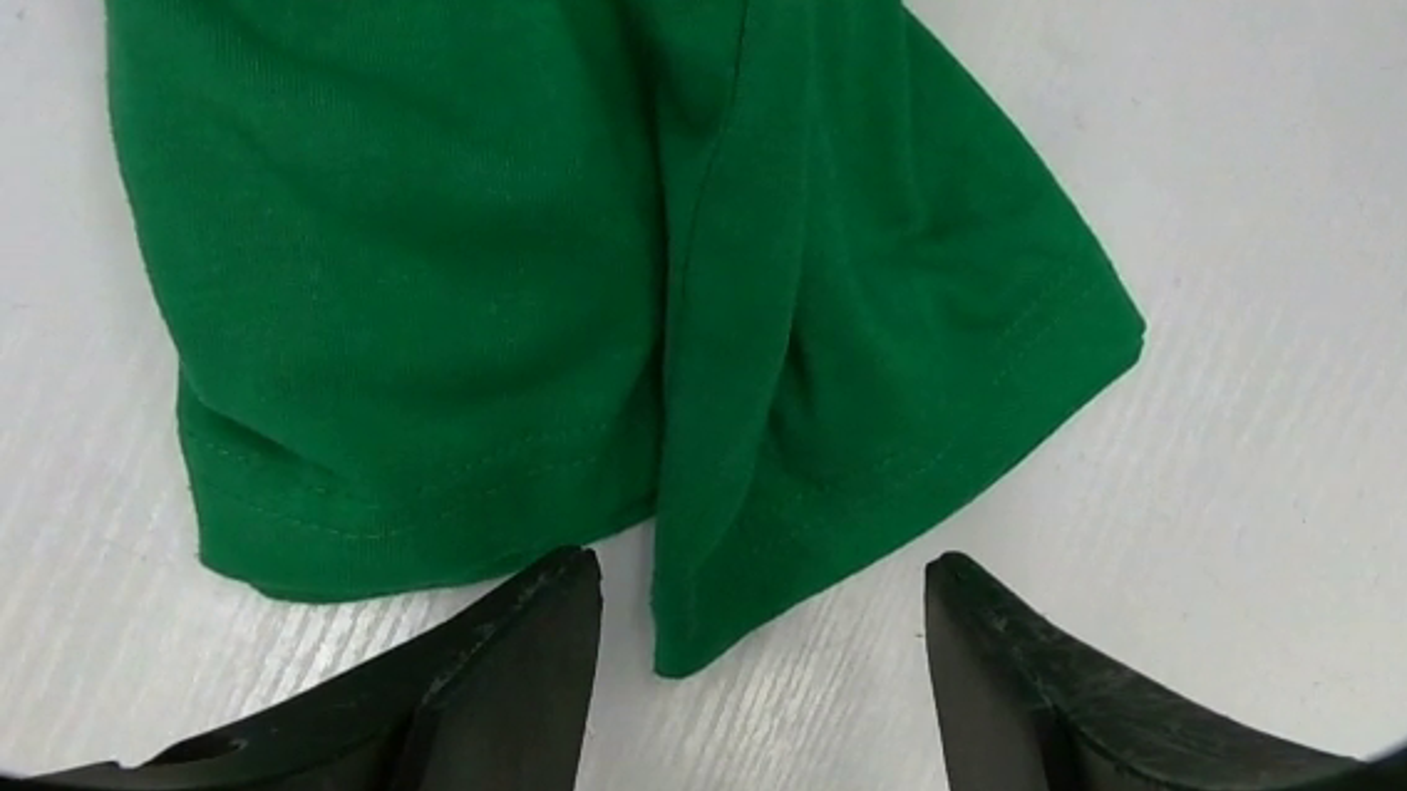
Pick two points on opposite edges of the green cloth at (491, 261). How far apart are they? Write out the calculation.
True size: about 15.9 cm
Opposite edges: (147, 261), (1105, 261)
Size in pixels = 1105 - 147 = 958 px
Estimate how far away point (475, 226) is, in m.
0.141
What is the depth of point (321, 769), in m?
0.068
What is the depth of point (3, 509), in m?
0.152
